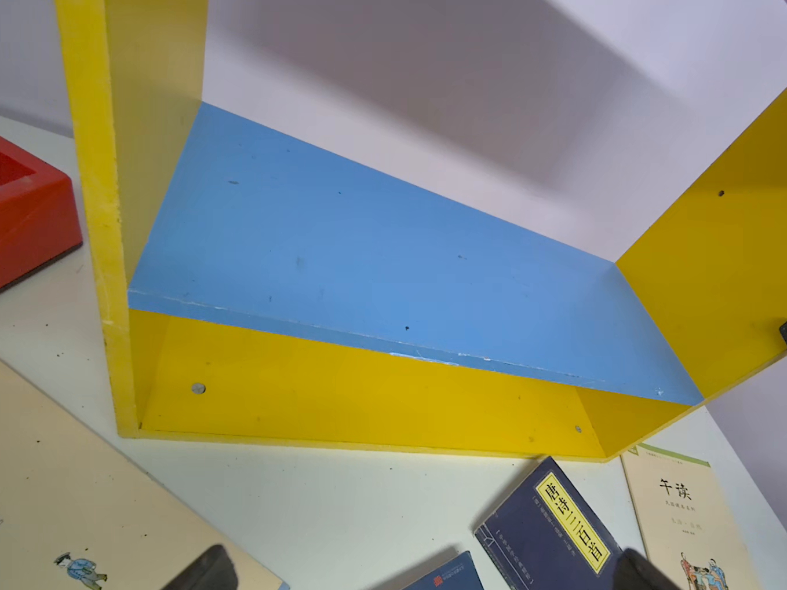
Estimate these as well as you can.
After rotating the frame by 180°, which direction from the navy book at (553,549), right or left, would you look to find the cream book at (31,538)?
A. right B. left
A
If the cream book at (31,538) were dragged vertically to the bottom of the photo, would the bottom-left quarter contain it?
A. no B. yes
B
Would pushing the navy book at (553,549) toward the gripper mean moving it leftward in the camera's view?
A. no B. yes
B
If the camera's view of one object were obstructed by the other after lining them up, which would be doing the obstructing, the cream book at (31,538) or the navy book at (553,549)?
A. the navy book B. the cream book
B
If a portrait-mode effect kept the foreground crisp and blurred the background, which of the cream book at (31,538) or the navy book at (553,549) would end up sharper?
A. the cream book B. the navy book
A
